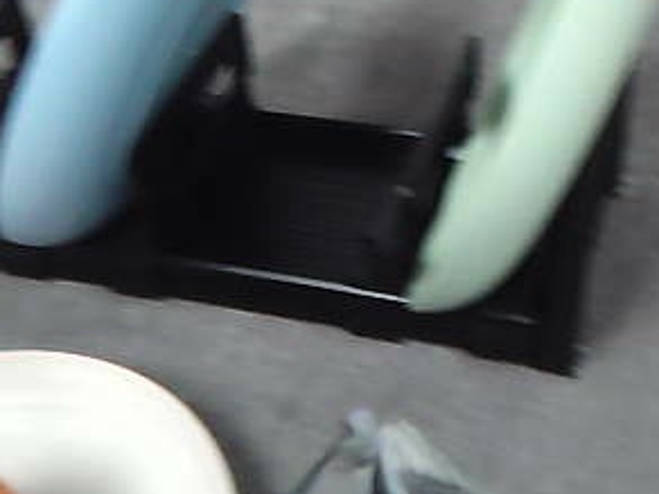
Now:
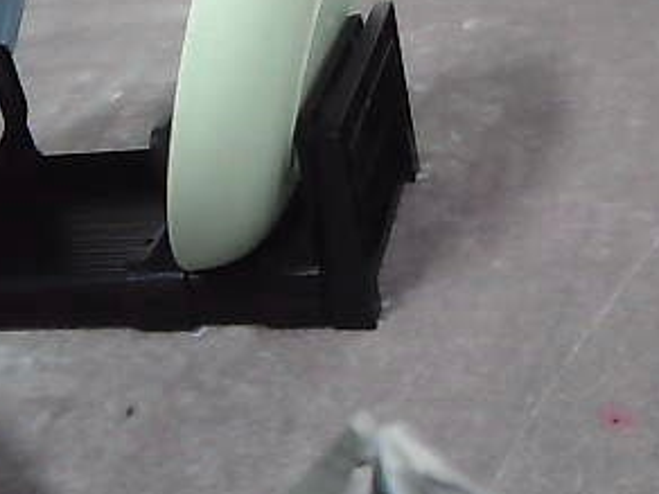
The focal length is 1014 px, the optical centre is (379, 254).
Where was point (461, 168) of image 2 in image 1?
out of view
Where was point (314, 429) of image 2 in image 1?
[513, 482]
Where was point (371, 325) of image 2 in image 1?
[569, 372]
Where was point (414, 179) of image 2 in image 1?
[615, 194]
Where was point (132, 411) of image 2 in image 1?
hidden
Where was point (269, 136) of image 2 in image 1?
[520, 233]
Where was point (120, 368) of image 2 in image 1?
[336, 373]
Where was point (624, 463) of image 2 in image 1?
out of view
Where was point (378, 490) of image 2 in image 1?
on the gripper
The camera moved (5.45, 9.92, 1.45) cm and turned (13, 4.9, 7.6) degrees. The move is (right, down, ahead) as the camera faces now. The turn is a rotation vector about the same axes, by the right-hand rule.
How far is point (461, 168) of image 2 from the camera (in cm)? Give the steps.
Same point in image 1: out of view, so can't triangulate
Depth by eye ≈ 44.9 cm
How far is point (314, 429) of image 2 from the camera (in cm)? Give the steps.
Same point in image 1: (513, 482)
Lens distortion: small
With the camera's turn undone = (513, 482) rotated by (-13, -4.9, -7.6) degrees = (479, 721)
Parallax in y = 721 - 429 = 292 px
Pixels from centre = 721 - 254 = 467 px
Depth = (focal length × move down - pixels from centre × move ahead) / parallax = (1014 × 9.92 - 467 × 1.45) / 292 = (10058.88 - 677.15) / 292 = 9381.73 / 292 = 32.1 cm
